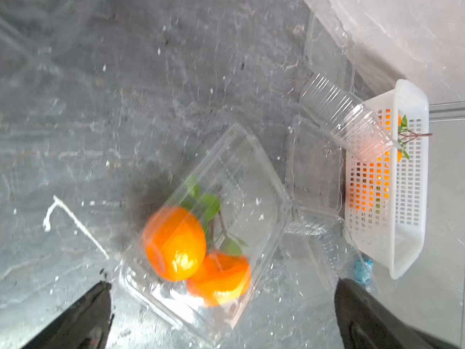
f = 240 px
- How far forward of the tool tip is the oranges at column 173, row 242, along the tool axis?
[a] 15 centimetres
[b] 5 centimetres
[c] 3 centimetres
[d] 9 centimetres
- [d] 9 centimetres
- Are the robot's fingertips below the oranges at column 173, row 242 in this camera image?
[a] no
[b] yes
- [b] yes
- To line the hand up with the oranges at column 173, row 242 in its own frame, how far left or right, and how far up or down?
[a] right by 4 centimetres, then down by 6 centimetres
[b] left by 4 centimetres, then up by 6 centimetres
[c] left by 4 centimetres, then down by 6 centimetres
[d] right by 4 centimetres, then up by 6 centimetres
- [c] left by 4 centimetres, then down by 6 centimetres
